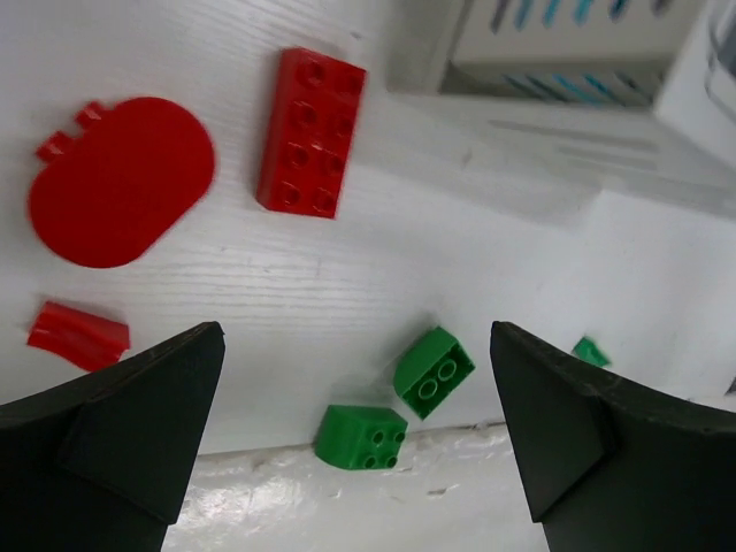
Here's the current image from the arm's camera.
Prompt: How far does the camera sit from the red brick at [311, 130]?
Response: 0.179 m

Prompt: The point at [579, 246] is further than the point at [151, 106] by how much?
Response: 0.180 m

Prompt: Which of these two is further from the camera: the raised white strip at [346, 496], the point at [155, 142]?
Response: the raised white strip at [346, 496]

